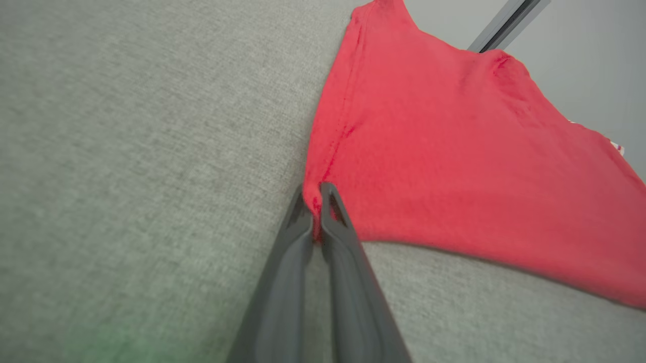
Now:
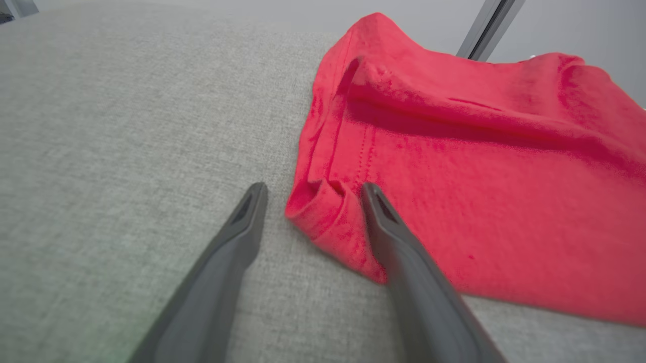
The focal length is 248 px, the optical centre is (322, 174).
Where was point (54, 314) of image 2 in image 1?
[215, 70]
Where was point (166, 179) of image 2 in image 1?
[269, 37]
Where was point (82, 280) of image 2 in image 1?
[228, 62]
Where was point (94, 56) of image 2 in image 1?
out of view
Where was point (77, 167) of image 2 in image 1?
[213, 15]
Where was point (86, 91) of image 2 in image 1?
out of view
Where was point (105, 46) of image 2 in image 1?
out of view
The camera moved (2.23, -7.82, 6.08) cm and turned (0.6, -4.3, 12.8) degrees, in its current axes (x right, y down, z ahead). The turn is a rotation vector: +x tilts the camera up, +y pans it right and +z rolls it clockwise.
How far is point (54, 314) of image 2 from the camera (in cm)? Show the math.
Same point in image 1: (215, 70)
Lens distortion: too large to triangulate
Depth by eye ≈ 6.5 cm
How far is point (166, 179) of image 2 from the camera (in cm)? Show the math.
Same point in image 1: (269, 37)
Lens distortion: small
With the camera's turn undone = (269, 37) rotated by (-0.6, 4.3, -12.8) degrees = (260, 55)
Parallax in y = 55 − 179 = -124 px
Pixels from centre = 55 − 174 = -119 px
Depth = (focal length × move down − pixels from centre × move ahead) ÷ parallax = (248 × (-7.82) − (-119) × 6.08) ÷ (-124) = (-1939.36 − (-723.52)) ÷ (-124) = -1215.84 ÷ (-124) = 9.8 cm
